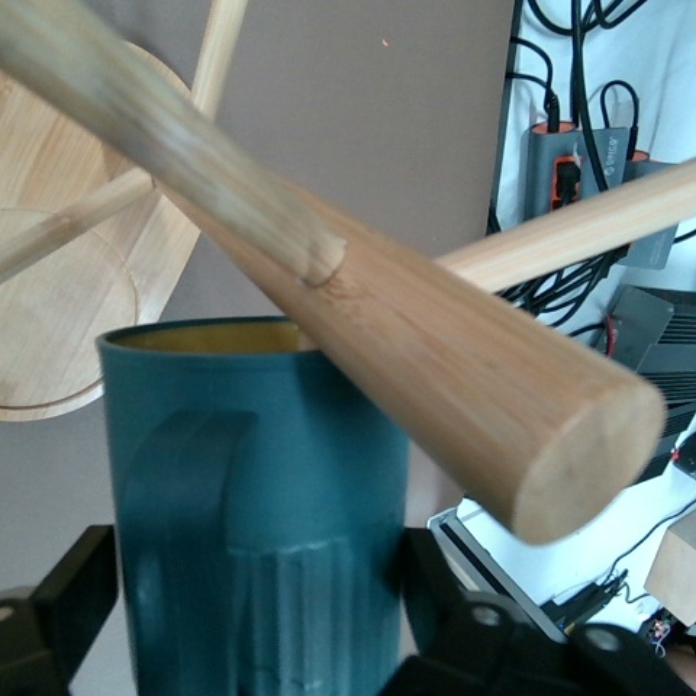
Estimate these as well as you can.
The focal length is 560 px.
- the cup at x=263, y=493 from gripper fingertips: 2.5 in
